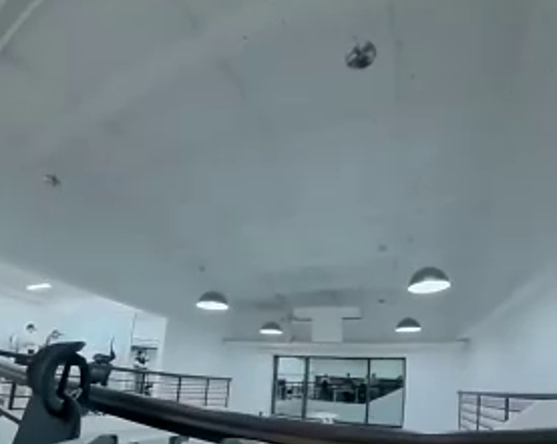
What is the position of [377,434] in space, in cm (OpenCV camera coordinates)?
(20.8, 37.4, 49.1)

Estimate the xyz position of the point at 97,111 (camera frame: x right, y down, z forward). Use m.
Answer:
(-1.736, -1.222, 2.731)

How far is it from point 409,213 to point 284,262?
2.052m

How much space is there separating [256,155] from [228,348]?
4.172m

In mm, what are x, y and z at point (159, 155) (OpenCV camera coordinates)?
(-1297, -801, 3321)

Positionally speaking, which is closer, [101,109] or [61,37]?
[61,37]

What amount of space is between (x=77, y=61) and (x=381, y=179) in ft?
10.992

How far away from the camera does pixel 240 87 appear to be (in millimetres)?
2799

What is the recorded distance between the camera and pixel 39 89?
2.351 m

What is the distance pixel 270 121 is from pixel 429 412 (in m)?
5.439

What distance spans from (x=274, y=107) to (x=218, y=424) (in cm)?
287.6

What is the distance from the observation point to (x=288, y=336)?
616.9cm

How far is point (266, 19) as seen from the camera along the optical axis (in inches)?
91.57

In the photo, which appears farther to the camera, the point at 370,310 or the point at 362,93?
the point at 370,310

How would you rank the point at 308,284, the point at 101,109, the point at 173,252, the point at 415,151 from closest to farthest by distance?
the point at 101,109, the point at 415,151, the point at 173,252, the point at 308,284

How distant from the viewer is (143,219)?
4.202 metres

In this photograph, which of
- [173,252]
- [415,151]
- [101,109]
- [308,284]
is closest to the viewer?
[101,109]

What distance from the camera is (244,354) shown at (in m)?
5.934

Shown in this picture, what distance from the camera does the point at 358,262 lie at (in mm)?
5070

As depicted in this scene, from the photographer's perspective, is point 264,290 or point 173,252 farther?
point 264,290

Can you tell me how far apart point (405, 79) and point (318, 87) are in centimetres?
75.8

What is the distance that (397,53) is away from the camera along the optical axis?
8.383 ft

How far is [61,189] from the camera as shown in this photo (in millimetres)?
3231
